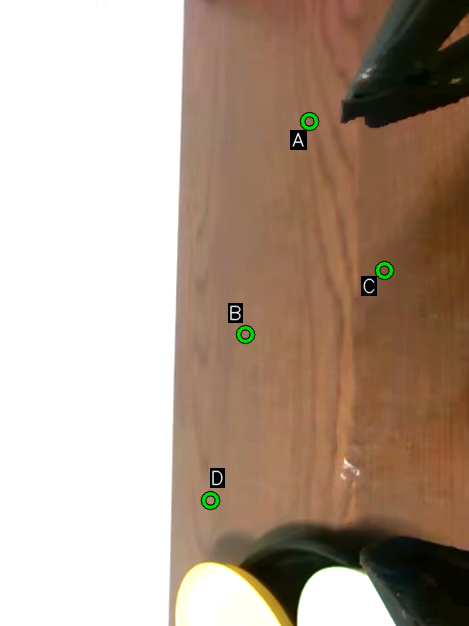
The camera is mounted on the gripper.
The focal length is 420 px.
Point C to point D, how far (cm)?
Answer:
Taking depth into account, point C and point D are 34.5 cm apart.
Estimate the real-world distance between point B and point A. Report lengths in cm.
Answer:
The direct distance between point B and point A works out to 21.1 cm.
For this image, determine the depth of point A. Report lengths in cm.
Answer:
Seen from the camera, point A lies at a depth of 39.0 cm.
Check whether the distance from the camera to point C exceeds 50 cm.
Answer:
No
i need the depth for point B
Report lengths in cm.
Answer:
Point B has a depth from the camera of 45.4 cm.
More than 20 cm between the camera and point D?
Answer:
Yes
